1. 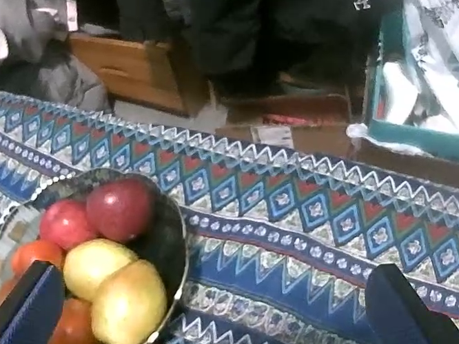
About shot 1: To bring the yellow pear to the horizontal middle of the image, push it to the right.
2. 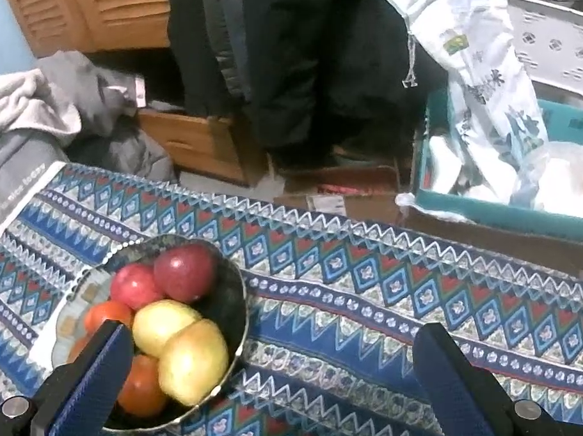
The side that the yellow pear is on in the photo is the left.
